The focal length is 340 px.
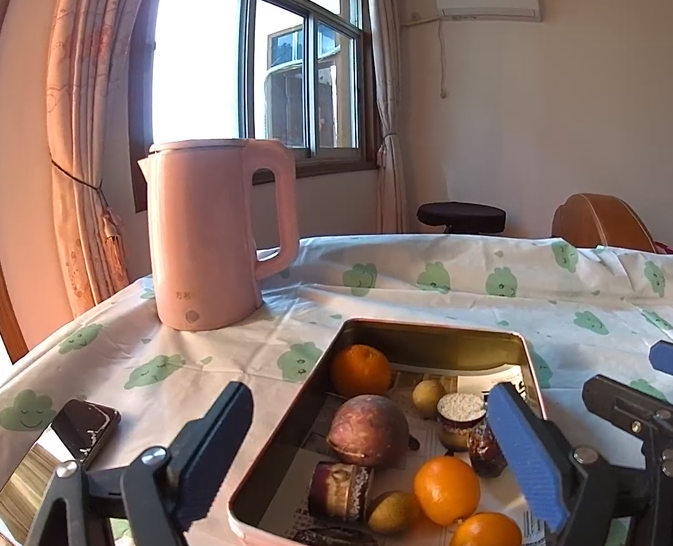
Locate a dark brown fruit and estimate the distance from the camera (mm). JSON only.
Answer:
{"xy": [343, 489], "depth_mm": 140}

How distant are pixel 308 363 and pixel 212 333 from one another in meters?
0.130

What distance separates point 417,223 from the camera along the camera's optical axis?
256.1 cm

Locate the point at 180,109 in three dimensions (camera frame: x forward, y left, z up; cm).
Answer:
(110.8, 61.4, 63.6)

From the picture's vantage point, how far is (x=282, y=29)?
4.883 ft

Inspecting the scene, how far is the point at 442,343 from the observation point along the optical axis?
26.7cm

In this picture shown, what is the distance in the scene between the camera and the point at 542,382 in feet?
0.787

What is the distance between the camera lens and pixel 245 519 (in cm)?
13.2

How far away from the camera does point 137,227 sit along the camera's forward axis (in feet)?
3.109

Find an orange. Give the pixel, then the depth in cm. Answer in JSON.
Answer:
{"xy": [446, 489], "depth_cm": 13.6}

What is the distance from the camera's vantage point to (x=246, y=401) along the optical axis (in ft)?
0.347

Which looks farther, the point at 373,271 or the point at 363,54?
the point at 363,54

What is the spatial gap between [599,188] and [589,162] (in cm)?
20.7

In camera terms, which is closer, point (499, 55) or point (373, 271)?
point (373, 271)

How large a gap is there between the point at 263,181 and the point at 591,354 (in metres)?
1.416

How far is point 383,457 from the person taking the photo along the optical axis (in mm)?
161

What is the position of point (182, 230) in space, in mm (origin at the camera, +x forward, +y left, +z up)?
(342, 169, 48)

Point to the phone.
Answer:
(49, 464)

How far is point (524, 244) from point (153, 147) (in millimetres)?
505

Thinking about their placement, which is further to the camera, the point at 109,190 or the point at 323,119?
the point at 323,119
